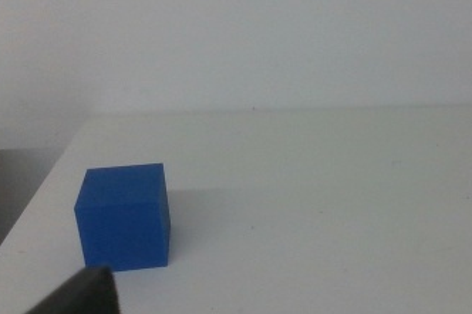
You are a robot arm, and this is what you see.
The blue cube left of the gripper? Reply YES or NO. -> YES
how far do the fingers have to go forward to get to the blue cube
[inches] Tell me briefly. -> Around 10.1 in forward.
